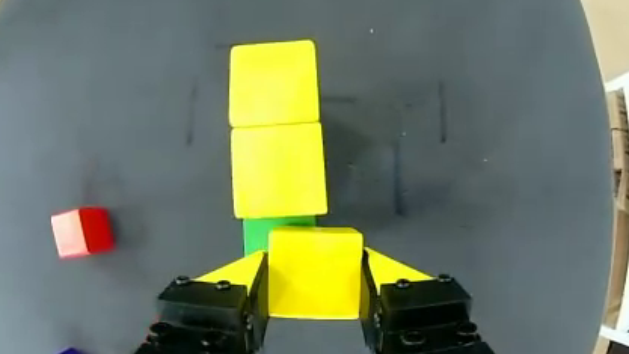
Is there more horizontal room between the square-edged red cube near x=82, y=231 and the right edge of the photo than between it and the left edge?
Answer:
yes
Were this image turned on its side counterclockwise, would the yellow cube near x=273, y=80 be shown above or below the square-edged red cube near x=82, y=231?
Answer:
above
